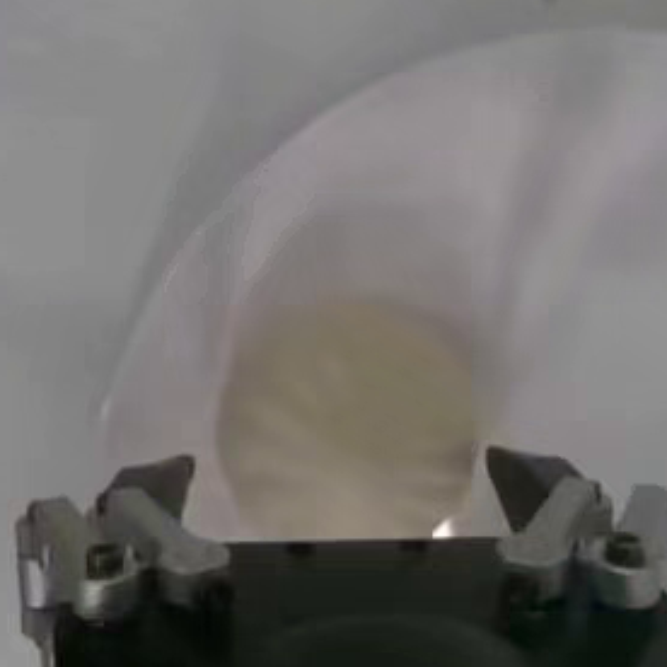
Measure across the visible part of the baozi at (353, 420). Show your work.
Real size ≈ 8.3 cm
Endpoints: (216, 420), (477, 420)
Size in the image = 477 - 216 = 261 px
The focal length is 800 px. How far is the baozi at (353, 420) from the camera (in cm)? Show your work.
Depth = focal length * real size / size in the image = 800 * 8.3 / 261 = 25.4 cm
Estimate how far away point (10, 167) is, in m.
0.28
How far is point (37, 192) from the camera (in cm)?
27.6
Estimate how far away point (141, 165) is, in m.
0.27
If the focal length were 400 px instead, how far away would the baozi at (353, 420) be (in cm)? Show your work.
Depth = focal length * real size / size in the image = 400 * 8.3 / 261 = 12.7 cm
